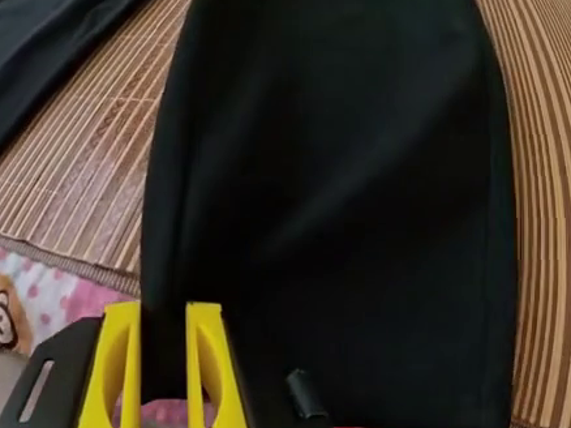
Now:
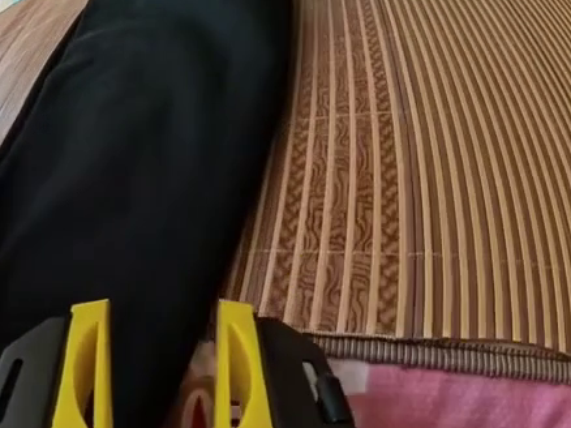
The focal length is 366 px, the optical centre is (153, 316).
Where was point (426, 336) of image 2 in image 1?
[115, 266]
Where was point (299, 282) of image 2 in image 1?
[59, 218]
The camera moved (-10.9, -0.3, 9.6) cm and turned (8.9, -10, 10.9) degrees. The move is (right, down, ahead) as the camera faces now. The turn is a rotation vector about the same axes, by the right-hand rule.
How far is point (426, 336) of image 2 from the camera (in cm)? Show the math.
In image 1: (115, 266)
Lens distortion: too large to triangulate
Depth by eye ≈ 13.8 cm
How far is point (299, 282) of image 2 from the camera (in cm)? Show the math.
In image 1: (59, 218)
Lens distortion: too large to triangulate
Depth by eye ≈ 18.6 cm
